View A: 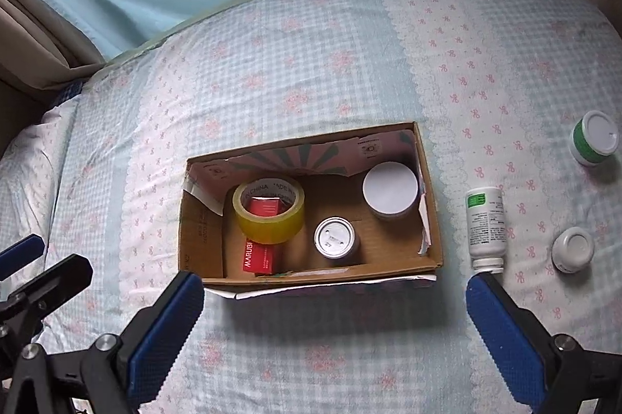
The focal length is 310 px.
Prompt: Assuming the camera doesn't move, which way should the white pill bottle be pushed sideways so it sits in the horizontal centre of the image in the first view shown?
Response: Left

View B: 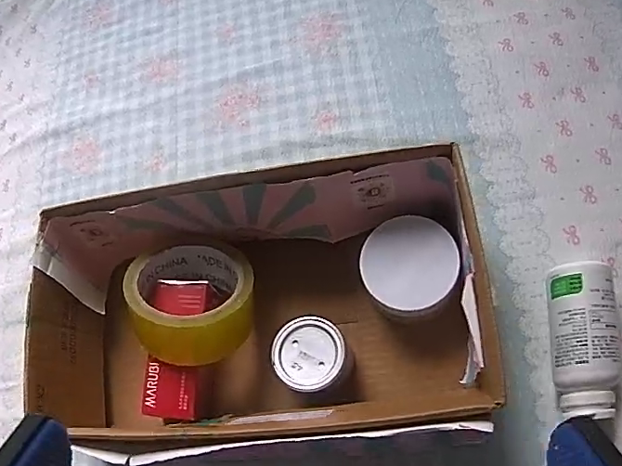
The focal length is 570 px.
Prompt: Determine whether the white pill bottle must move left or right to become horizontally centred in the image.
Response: Left

